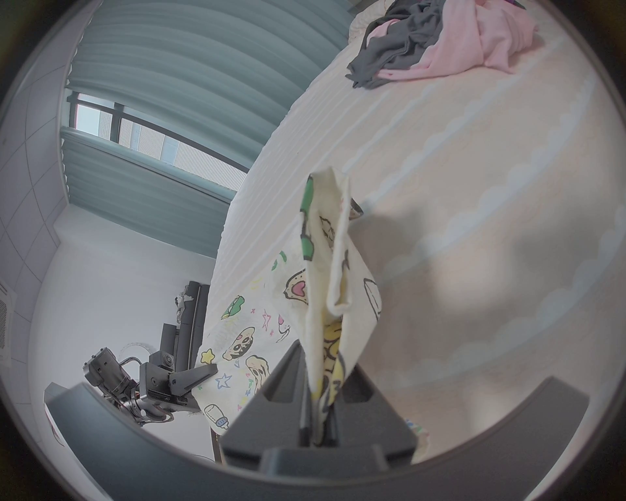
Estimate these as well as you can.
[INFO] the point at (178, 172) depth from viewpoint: 129 cm.
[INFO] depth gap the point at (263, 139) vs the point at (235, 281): 83 cm.
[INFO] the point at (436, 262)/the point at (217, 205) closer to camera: The point at (436, 262).
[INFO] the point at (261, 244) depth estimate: 37 cm.
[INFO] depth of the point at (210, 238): 207 cm.
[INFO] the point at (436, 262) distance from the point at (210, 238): 245 cm.
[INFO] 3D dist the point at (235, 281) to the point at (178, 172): 163 cm.
